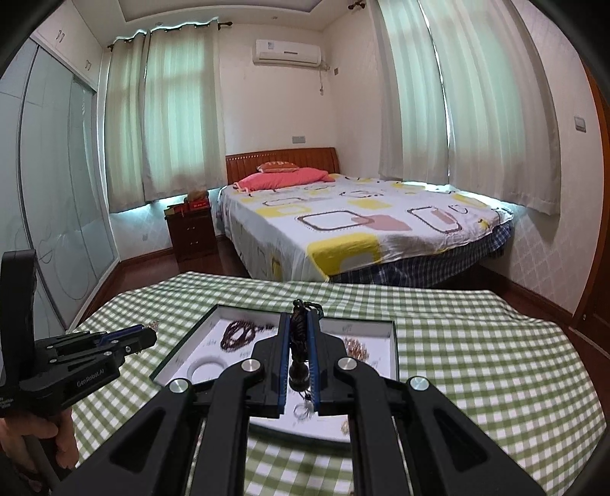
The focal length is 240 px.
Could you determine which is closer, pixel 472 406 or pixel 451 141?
pixel 472 406

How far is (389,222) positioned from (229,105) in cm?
233.6

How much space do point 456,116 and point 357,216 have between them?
1.261 metres

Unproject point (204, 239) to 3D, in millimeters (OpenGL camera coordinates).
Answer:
(-900, 217, -2147)

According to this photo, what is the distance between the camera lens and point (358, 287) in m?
0.546

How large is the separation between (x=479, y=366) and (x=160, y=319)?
62.3 cm

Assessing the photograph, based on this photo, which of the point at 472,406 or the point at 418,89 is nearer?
the point at 472,406

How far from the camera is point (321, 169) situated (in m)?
2.718

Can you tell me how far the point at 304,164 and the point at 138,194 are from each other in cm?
189.5

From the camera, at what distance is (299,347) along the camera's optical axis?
0.115 m

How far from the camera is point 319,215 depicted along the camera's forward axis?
34.19 inches

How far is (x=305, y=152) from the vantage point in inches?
102.18

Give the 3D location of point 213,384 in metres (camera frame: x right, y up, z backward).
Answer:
(-0.030, -0.043, -0.071)

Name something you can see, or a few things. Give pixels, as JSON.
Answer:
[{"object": "black cord pendant", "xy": [299, 366]}]

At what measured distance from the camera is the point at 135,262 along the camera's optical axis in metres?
2.195

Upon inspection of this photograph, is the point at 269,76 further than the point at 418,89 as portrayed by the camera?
Yes

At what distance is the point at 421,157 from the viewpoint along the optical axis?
153.2 centimetres

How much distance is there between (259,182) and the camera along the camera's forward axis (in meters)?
2.042
